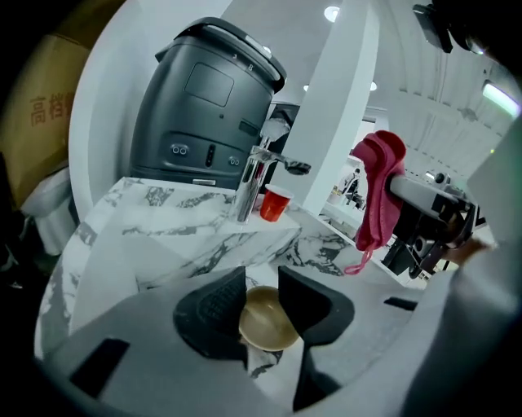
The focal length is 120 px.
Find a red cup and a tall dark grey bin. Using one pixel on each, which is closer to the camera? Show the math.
Red cup: at (275, 202), depth ≈ 27.8 cm
Tall dark grey bin: at (207, 106), depth ≈ 33.3 cm
Compare the depths: 27.8 < 33.3
Closer: red cup
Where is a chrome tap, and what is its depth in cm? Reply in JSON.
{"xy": [248, 184], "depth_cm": 21.8}
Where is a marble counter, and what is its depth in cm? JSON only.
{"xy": [171, 235], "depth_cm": 15.0}
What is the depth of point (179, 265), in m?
0.179
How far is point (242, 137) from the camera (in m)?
0.495
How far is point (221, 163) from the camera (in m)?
0.488
